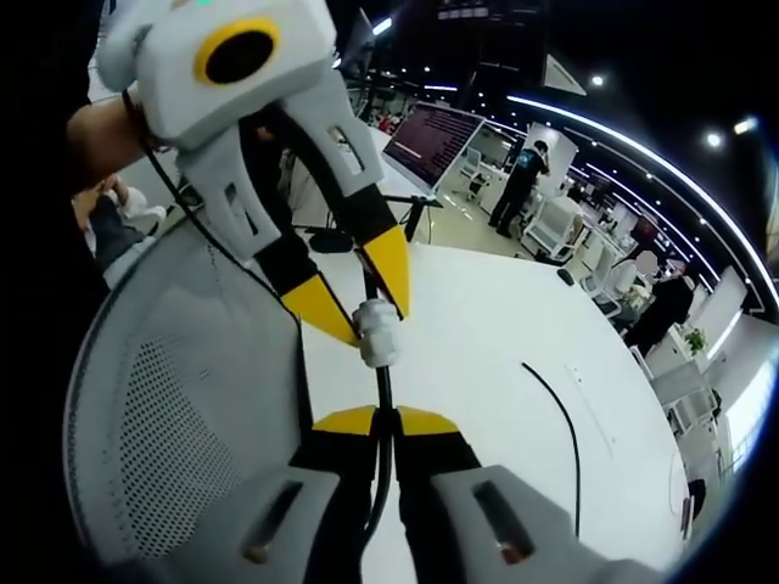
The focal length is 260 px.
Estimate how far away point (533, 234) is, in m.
2.49
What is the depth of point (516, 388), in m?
0.41
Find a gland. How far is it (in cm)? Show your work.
Position in the image: (375, 332)
Edge pixels: (371, 298), (385, 366)
Span in the image = sqrt((385 - 371)^2 + (366 - 298)^2) = 69 px
Physical span ≈ 3.2 cm
Depth = focal length * physical span / span in the image = 260 * 3.2 / 69 = 12.1 cm
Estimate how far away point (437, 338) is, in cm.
45.3
